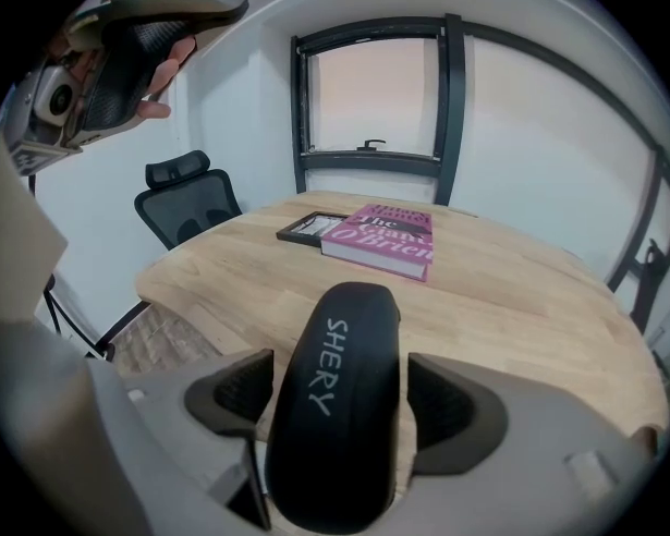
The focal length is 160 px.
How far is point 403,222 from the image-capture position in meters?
0.298

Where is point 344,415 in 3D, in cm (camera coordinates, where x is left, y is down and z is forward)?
(-0.4, 6.8, 6.1)

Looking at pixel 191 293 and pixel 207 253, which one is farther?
pixel 207 253

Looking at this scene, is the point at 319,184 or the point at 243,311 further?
the point at 319,184

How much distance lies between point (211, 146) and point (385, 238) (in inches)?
59.33

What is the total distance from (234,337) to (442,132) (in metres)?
1.078

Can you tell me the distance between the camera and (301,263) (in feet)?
0.809

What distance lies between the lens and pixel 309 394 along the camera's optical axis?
0.219 feet

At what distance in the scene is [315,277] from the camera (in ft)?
0.711

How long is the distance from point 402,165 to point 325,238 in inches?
32.98

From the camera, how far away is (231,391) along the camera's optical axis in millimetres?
62

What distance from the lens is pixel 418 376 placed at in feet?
0.262

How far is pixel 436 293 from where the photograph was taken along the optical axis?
18.2 cm

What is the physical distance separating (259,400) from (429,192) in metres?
1.085

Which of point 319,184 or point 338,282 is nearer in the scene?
point 338,282

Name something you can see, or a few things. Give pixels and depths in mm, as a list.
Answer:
- case [338,397]: 65 mm

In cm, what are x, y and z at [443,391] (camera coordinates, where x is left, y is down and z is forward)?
(-5.3, 6.1, 6.0)

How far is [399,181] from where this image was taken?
87.0cm
